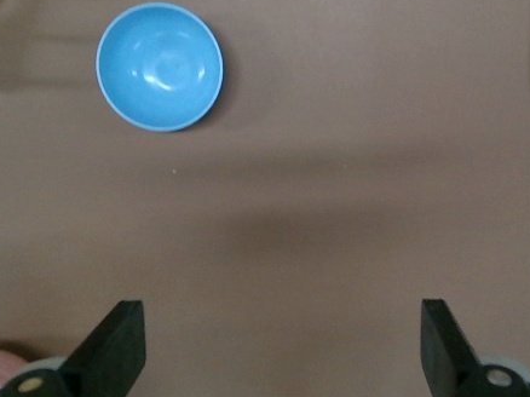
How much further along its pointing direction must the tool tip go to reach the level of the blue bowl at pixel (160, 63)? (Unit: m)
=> approx. 0.376 metres
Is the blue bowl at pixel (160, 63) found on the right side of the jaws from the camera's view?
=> no
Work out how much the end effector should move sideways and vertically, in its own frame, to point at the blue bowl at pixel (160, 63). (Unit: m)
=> 0.164 metres to the left / 0.108 metres up
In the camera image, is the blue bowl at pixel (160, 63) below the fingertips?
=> no
